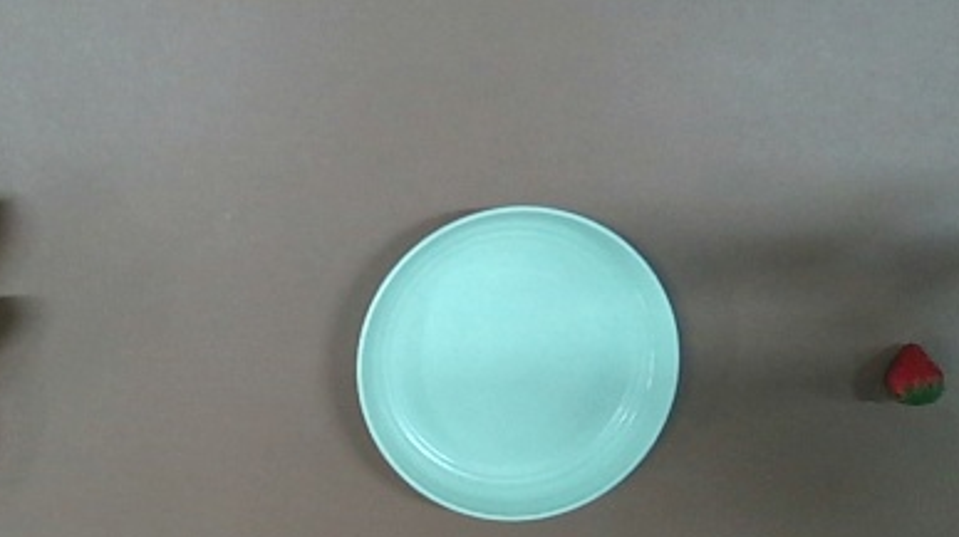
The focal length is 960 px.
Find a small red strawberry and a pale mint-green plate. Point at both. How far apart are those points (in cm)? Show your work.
Small red strawberry: pixel (915, 377), depth: about 59.5 cm
Pale mint-green plate: pixel (519, 362), depth: about 60.9 cm
Gap across the image: about 24.6 cm
Depth gap = 60.9 - 59.5 = 1.4 cm
Straight-line distance = sqrt(gap across the image^2 + depth gap^2) = sqrt(24.6^2 + 1.4^2) = 24.6 cm
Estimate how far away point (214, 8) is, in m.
0.569
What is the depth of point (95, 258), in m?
0.597
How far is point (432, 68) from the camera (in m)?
0.578
